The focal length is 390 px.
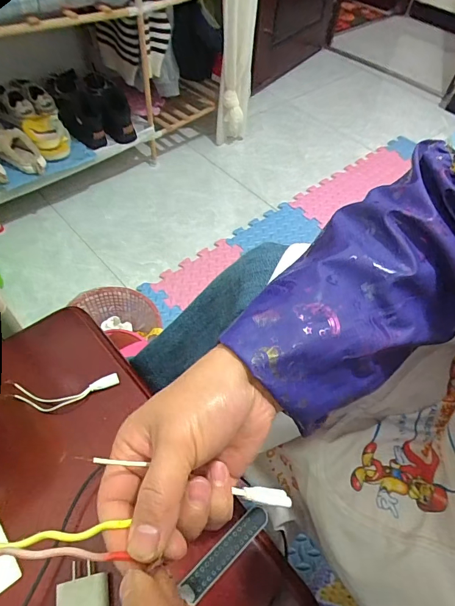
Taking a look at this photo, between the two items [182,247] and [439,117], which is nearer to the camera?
[182,247]

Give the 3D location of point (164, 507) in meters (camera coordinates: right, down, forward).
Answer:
(-0.029, 0.095, 0.179)

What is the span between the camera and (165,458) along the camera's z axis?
0.615 feet

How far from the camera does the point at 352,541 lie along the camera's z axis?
324mm

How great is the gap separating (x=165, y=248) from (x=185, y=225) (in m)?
0.11

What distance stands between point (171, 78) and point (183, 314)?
0.85m

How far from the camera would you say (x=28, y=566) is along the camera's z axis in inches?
13.30

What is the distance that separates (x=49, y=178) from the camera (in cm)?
99.4

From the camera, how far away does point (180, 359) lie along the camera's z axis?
18.48 inches

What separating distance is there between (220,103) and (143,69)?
257mm

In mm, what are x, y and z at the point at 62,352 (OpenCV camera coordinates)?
(-196, 58, 457)

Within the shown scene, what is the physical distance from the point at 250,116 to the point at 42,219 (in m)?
0.81

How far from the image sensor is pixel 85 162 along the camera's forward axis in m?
1.04

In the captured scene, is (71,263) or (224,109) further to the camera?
(224,109)

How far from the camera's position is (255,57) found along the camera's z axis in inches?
53.25

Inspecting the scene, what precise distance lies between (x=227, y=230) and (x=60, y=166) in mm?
495

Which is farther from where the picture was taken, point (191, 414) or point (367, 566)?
point (367, 566)

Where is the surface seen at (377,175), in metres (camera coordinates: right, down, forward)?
(0.538, -0.459, 1.384)

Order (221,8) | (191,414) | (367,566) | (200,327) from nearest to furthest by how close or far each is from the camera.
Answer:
(191,414) → (367,566) → (200,327) → (221,8)

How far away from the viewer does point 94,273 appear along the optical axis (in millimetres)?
1034

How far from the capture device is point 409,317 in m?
0.25

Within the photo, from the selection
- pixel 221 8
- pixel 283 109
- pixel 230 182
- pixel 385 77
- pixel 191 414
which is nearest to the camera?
pixel 191 414

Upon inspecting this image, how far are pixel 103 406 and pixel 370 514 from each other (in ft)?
0.95
